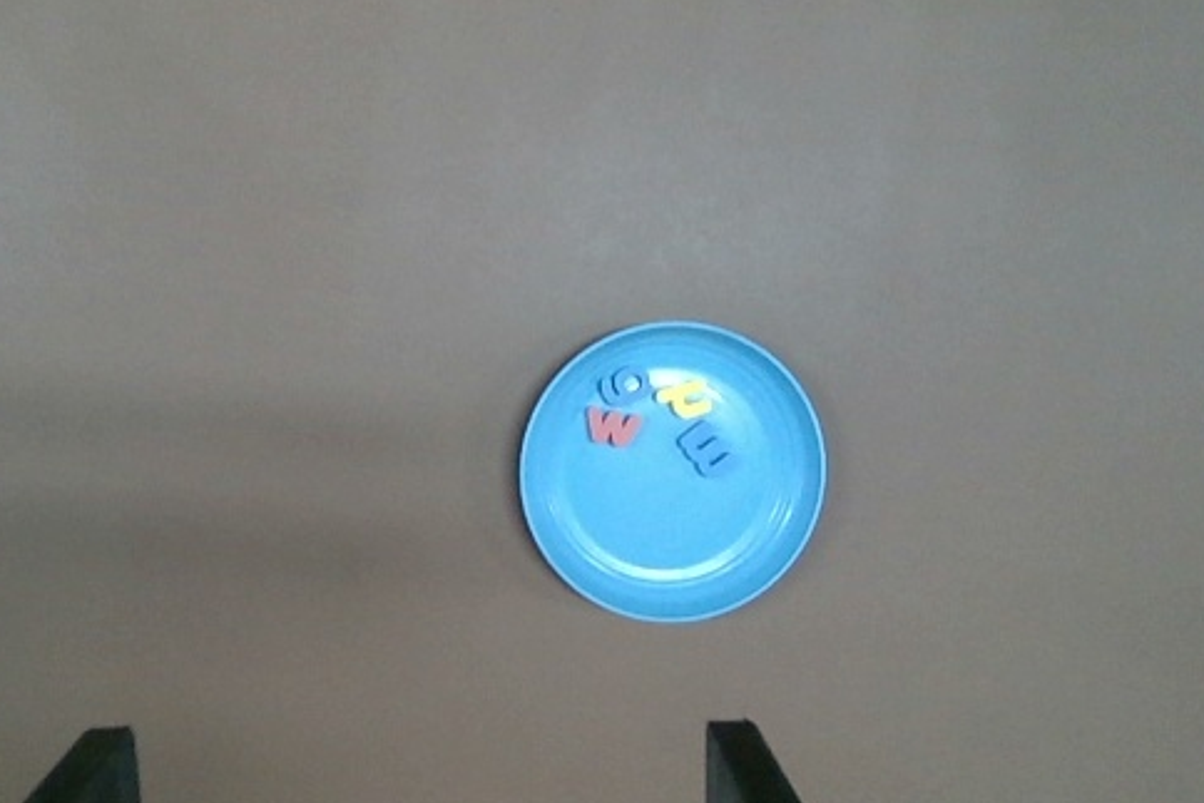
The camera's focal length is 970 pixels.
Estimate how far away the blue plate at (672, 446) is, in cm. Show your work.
Physical size ≈ 19.5 cm
Opposite edges: (521, 472), (824, 472)
Size in the image = 824 - 521 = 303 px
Depth = focal length * physical size / size in the image = 970 * 19.5 / 303 = 62.4 cm
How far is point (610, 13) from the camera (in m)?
0.614
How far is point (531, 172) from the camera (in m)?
0.626
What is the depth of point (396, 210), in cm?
62.9
